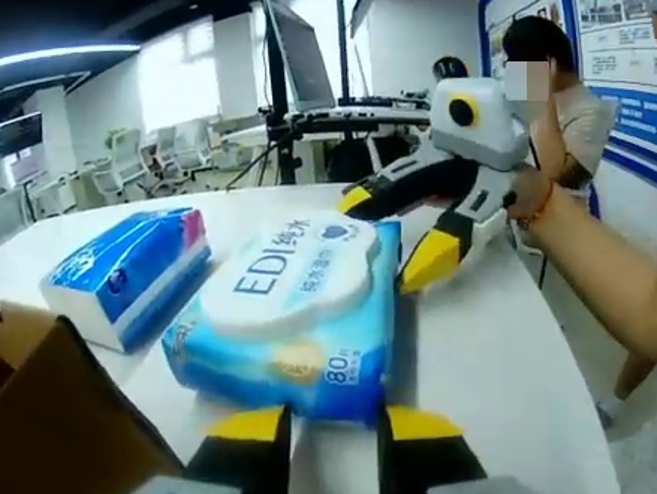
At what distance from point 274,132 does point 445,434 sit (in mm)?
659

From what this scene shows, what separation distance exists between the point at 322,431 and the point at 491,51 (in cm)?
408.2

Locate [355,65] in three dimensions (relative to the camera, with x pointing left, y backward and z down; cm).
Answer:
(-11.8, -122.8, -81.0)

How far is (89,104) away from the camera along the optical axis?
13.073 ft

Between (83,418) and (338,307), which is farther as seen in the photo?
(338,307)

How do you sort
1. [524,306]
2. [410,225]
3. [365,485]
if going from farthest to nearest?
[410,225]
[524,306]
[365,485]

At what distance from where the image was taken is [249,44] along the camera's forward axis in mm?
3606

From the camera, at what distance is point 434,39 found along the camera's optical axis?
3.226 meters

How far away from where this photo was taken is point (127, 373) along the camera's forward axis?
0.161 m

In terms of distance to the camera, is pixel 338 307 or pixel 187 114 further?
pixel 187 114

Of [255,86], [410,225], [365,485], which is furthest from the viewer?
[255,86]

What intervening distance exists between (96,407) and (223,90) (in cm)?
466.7

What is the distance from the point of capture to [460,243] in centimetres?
18.1

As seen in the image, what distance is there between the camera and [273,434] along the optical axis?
0.087 m

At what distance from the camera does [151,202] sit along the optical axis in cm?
54.8

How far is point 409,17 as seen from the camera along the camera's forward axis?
3153 millimetres

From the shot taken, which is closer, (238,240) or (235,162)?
(238,240)

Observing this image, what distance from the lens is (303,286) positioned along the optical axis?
0.432ft

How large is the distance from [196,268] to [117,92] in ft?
18.554

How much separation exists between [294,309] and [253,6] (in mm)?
4833

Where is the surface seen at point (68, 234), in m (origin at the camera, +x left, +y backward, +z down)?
(0.525, -0.475, -0.039)

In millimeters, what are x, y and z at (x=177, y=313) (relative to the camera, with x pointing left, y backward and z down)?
(116, -217, 49)

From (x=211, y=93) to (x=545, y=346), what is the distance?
15.610ft
